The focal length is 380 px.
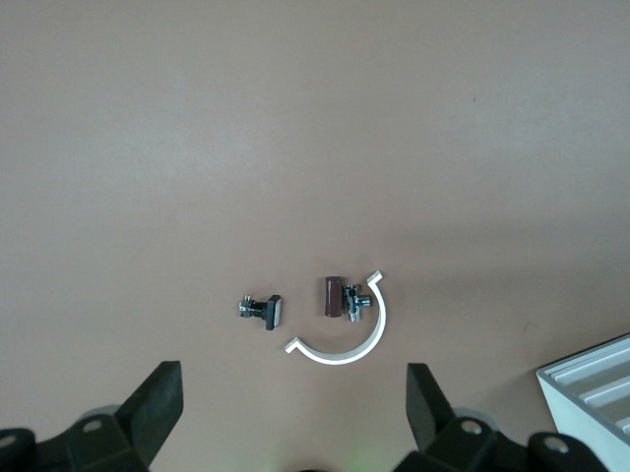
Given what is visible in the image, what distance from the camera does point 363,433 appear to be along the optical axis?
664 millimetres

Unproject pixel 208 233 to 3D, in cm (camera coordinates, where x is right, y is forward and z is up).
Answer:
(-17.6, 61.0, 1.1)

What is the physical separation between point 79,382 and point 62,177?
34.4 centimetres

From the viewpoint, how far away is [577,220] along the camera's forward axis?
61.3 centimetres

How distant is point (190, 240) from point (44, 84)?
31.8 centimetres

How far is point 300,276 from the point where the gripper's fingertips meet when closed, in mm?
457

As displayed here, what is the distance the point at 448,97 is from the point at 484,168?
0.124 metres

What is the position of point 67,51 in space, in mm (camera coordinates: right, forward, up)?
(-375, 566, 283)

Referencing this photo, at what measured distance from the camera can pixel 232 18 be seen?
22.14 inches

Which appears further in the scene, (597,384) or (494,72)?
(597,384)

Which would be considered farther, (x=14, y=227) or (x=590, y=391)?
(x=14, y=227)

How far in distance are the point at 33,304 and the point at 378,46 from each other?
688mm

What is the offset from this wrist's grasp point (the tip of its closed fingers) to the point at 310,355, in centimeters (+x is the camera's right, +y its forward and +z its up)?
(-0.2, 45.8, -12.6)

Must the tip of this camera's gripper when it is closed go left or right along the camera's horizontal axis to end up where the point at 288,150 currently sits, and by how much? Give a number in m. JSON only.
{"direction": "left", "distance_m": 0.035}

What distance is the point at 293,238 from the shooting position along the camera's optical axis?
0.612 meters

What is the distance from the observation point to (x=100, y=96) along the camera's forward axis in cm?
57.6

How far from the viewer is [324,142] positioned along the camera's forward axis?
0.591 metres

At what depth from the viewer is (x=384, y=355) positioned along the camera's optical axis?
2.109 ft

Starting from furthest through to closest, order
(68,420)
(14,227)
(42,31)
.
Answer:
(68,420), (14,227), (42,31)

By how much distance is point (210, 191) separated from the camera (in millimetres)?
600

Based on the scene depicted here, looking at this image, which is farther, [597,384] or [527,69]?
[597,384]

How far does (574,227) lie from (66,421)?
91.6 cm

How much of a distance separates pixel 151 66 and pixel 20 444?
1.957 ft

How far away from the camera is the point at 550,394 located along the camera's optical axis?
610 millimetres

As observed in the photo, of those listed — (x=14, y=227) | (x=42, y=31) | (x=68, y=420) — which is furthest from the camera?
(x=68, y=420)

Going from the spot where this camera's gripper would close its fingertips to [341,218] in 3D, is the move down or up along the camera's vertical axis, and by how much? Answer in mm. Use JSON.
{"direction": "up", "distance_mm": 96}

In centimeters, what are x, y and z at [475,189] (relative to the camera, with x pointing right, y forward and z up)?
(25.1, 60.4, 8.1)
